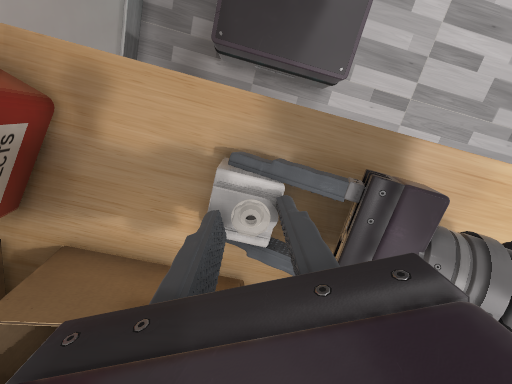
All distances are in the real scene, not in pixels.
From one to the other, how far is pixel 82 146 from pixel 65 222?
87 mm

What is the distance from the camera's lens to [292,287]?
6.8 centimetres

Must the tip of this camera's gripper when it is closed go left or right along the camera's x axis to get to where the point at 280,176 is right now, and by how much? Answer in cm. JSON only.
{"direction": "right", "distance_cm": 2.3}

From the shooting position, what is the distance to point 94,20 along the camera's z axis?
633mm

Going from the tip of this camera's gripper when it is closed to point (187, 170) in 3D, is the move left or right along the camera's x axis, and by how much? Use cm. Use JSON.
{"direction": "left", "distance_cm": 6.5}

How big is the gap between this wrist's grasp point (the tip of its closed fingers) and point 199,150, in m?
0.095

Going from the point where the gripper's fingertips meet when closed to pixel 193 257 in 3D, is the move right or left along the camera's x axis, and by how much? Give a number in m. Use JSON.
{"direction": "left", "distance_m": 0.027}

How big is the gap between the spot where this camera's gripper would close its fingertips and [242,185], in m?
0.026

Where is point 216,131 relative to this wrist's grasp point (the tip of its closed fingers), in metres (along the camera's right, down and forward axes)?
(-0.034, -0.078, 0.048)

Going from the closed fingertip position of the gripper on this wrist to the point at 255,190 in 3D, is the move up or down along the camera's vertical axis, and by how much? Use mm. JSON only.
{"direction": "up", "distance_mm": 21}

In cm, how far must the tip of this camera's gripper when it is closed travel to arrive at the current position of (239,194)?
2.0

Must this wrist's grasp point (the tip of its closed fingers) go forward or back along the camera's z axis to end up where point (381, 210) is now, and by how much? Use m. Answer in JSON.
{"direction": "back", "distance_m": 0.022}

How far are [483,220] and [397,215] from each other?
0.187 meters

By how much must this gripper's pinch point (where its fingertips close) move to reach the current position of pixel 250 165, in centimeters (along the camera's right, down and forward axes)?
(-0.1, -4.1, 1.3)

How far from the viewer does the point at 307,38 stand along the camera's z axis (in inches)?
25.55

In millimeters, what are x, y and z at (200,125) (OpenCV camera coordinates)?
(-53, -63, 231)

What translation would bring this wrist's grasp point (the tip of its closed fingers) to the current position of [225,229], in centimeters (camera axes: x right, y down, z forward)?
(-2.1, 1.1, 1.5)

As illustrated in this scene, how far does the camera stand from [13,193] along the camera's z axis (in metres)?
0.231

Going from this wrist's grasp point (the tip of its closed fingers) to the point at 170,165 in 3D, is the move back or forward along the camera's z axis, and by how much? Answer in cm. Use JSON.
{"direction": "forward", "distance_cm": 5.7}

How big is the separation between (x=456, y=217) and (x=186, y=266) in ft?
0.957
